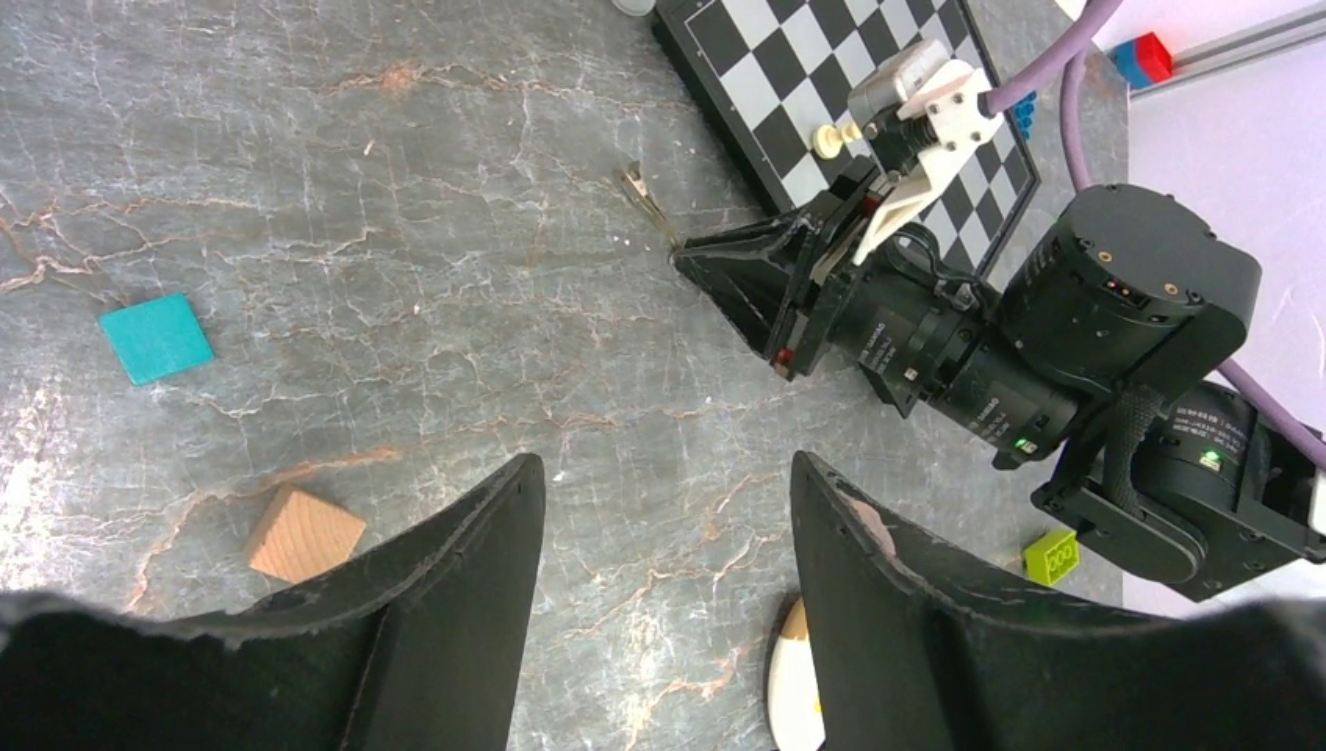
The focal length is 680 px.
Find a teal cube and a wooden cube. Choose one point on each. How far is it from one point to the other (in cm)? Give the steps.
Teal cube: pixel (154, 332), depth ≈ 22.6 cm
Wooden cube: pixel (305, 535), depth ≈ 24.7 cm
Offset across the image ≈ 8.4 cm
Depth offset = 24.7 - 22.6 = 2.1 cm
Distance = √(offset across the image² + depth offset²) = √(8.4² + 2.1²) = 8.7 cm
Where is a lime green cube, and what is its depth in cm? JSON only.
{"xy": [1051, 556], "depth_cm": 62.4}
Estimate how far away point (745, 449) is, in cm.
41.9
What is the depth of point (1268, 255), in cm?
73.0
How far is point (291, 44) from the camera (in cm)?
27.6
